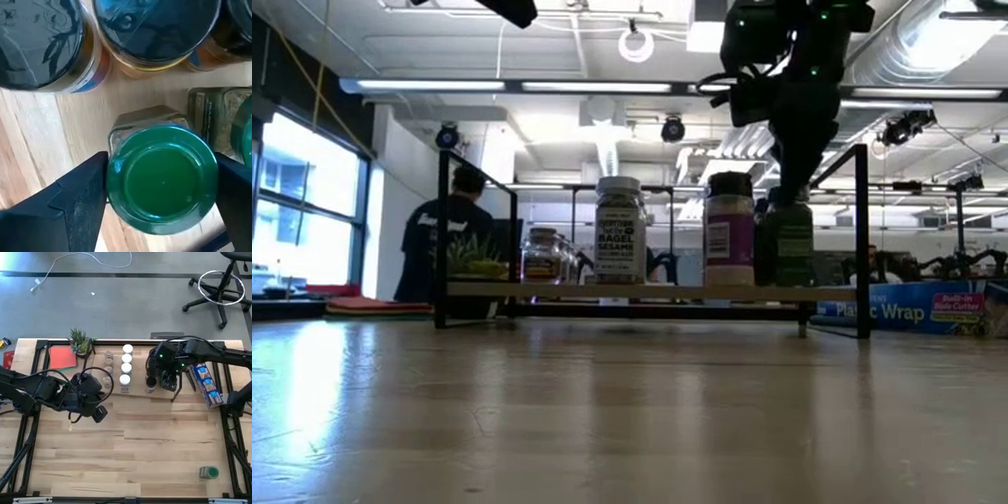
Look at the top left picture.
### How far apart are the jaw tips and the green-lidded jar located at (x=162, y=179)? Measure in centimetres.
2.2

